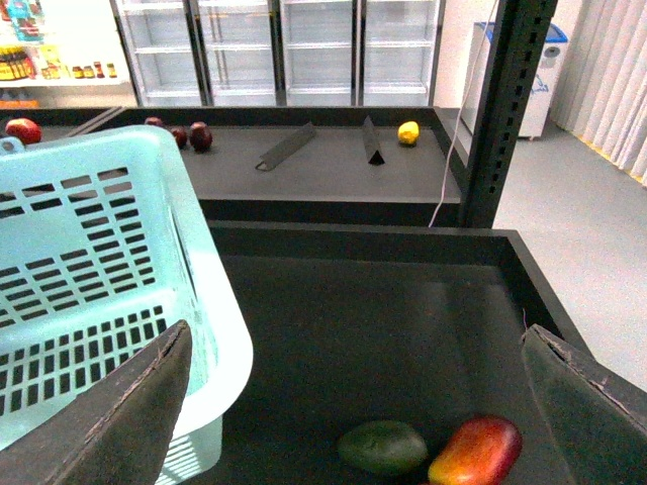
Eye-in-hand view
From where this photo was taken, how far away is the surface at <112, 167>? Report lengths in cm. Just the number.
36.7

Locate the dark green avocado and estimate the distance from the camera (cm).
<382, 448>, 44.6 centimeters

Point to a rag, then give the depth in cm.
no rag in view

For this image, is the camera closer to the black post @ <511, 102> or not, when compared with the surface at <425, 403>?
no

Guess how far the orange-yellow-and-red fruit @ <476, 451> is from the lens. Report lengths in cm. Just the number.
43.0

